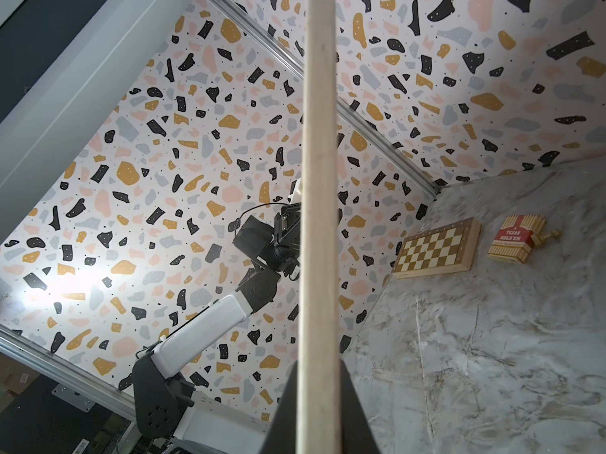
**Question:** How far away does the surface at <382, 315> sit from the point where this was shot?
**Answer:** 74.4 centimeters

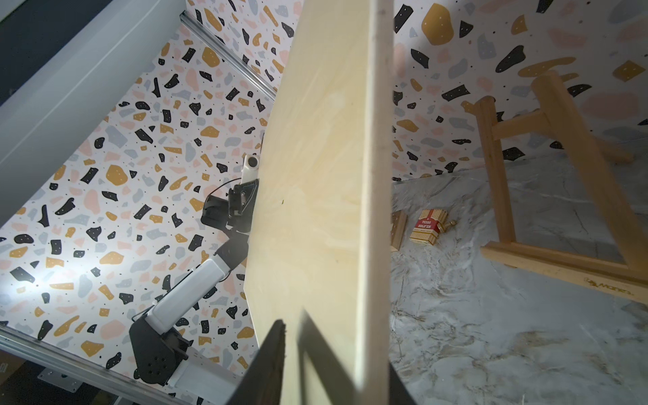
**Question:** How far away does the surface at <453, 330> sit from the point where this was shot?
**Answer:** 41.2 centimeters

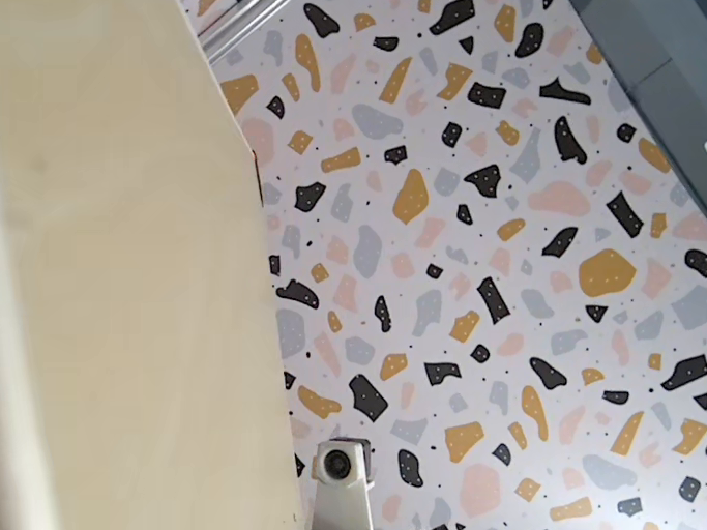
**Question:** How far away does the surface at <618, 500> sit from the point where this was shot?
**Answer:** 82.5 centimeters

